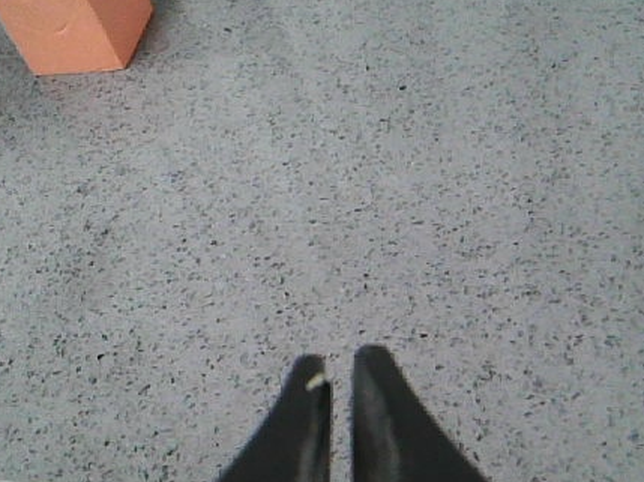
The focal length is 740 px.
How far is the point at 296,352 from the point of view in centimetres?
28.9

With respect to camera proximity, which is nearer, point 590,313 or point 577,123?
point 590,313

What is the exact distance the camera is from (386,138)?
0.351 m

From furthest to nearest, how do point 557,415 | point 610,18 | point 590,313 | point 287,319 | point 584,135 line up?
point 610,18, point 584,135, point 287,319, point 590,313, point 557,415

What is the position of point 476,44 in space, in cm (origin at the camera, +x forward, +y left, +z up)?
(38.1, -8.1, 10.3)

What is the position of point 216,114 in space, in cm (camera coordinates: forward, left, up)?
(39.0, 5.6, 6.7)

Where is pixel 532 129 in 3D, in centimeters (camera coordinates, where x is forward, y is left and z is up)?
(33.5, -9.6, 5.1)

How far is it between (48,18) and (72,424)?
0.236 m

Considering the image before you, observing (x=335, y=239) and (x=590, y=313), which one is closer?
(x=590, y=313)

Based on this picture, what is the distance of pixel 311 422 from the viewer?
3.56 inches

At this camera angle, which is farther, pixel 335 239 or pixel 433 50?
pixel 433 50

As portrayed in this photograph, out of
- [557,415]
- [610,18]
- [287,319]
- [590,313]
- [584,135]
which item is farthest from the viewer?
[610,18]

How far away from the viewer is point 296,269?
0.314 meters

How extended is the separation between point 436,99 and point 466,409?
16.3cm

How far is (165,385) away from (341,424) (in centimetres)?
20.3

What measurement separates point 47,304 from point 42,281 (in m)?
0.014

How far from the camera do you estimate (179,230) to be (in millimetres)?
343

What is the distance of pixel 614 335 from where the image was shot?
0.869 feet

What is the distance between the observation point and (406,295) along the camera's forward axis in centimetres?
29.4

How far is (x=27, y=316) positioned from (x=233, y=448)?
0.399 feet

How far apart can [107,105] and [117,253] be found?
0.113 metres

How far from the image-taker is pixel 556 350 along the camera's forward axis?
0.266 m

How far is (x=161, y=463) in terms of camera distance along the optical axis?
27.3 centimetres
